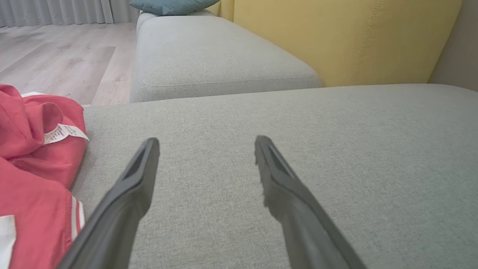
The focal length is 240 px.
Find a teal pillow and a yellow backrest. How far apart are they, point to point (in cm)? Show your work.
Teal pillow: pixel (179, 1), depth: about 160.7 cm
Yellow backrest: pixel (354, 6), depth: about 63.6 cm
Difference in the image plane: about 75.9 cm
Depth difference = 160.7 - 63.6 = 97.1 cm
Total distance = sqrt(difference in the image plane^2 + depth difference^2) = sqrt(75.9^2 + 97.1^2) = 123.2 cm
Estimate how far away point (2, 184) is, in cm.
19.9
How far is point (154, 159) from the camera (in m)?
0.097
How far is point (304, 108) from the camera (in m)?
0.416
